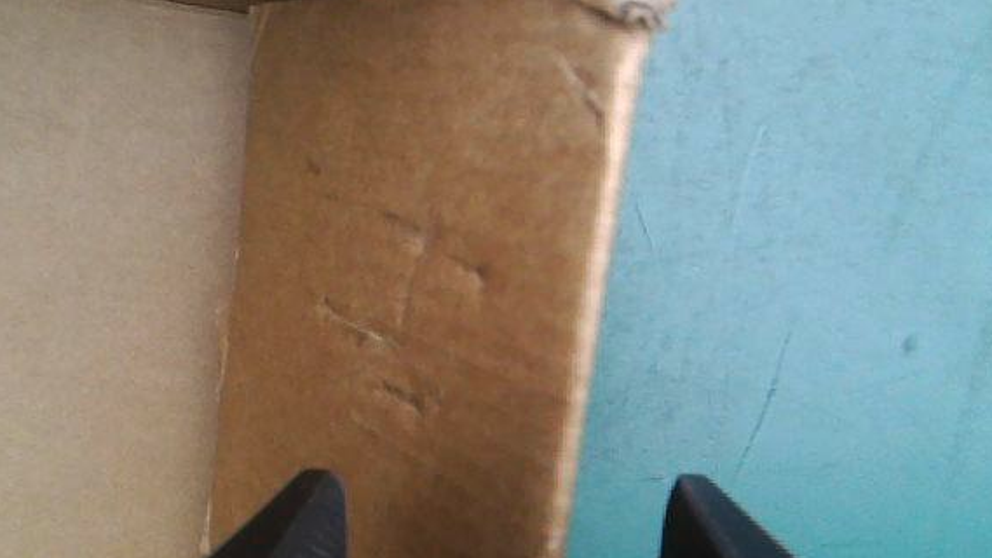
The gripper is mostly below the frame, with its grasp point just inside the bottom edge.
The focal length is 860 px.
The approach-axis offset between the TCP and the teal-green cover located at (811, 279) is 10.1 centimeters.
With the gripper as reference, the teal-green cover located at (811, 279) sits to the right.
